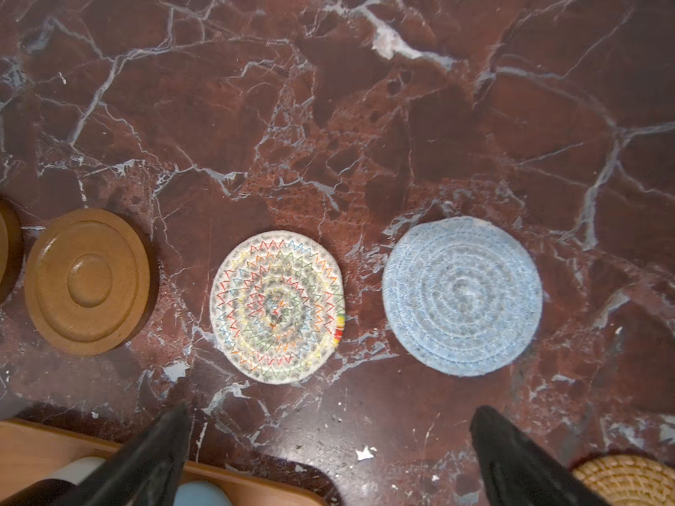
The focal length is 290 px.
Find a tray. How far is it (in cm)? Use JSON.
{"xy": [14, 452], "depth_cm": 23.5}
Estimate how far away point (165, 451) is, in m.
0.08
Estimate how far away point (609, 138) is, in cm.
20.3
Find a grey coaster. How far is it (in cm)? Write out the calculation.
Position in the image: (461, 285)
Endpoints: (386, 313), (540, 280)
Apparent span = √((540 - 386)² + (313 - 280)²) = 157 px
Physical span ≈ 10.8 cm
Depth = focal length · physical span / apparent span = 290 · 10.8 / 157 = 19.9 cm
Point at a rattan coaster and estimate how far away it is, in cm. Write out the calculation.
Position in the image: (276, 294)
Endpoints: (210, 313), (343, 301)
Apparent span = √((343 - 210)² + (313 - 301)²) = 134 px
Physical span ≈ 10.2 cm
Depth = focal length · physical span / apparent span = 290 · 10.2 / 134 = 22.1 cm
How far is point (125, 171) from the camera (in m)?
0.24
